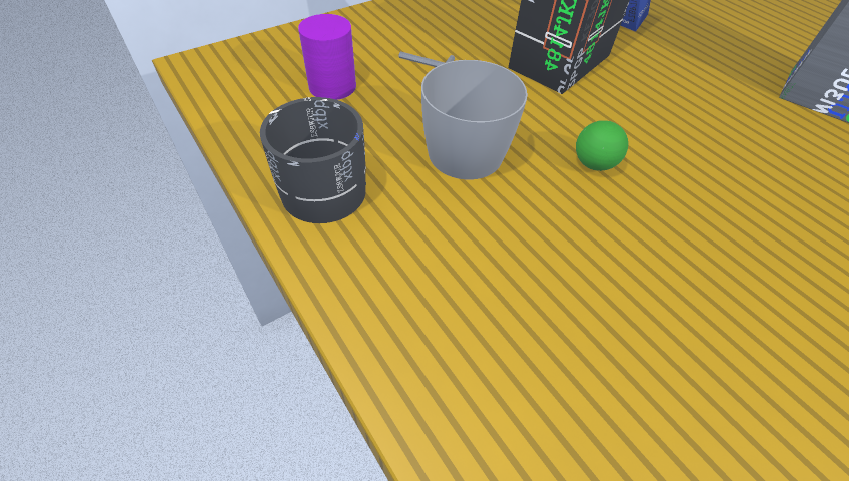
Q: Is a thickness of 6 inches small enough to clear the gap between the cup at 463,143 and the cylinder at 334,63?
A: no
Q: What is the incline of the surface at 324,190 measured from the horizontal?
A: 89°
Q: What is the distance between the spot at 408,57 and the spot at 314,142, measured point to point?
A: 7 inches
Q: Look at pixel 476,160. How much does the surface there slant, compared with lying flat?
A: 81°
